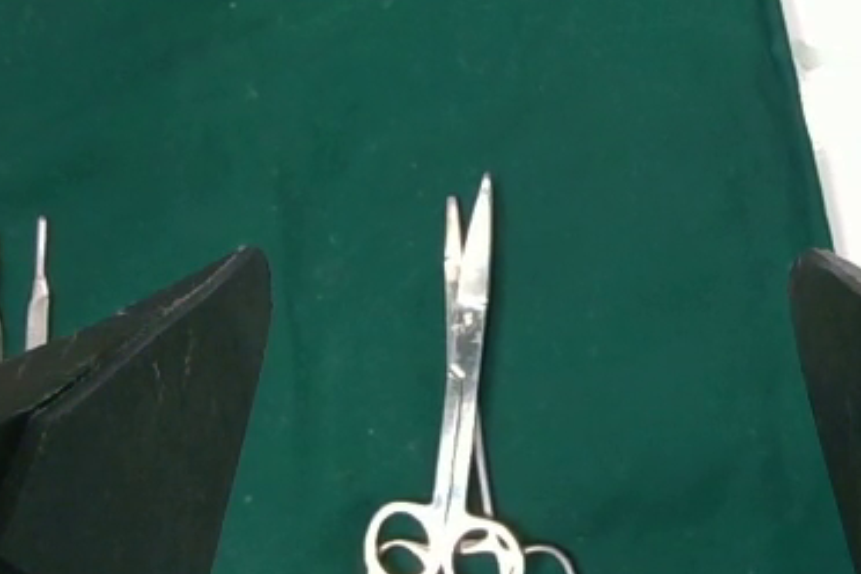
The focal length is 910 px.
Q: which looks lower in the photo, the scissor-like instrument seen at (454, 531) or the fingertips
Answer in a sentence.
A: In the photo, the scissor-like instrument seen at (454, 531) appears lower than the fingertips.
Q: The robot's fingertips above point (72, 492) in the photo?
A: Yes.
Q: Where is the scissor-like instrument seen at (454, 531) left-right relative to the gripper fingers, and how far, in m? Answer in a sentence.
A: Lining my fingers up with the scissor-like instrument seen at (454, 531) takes a sideways move of 0.025 m to the left.
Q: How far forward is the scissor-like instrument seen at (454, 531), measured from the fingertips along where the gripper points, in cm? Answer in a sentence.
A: The gripper's remaining advance to be level with the scissor-like instrument seen at (454, 531) is 1.5 cm.
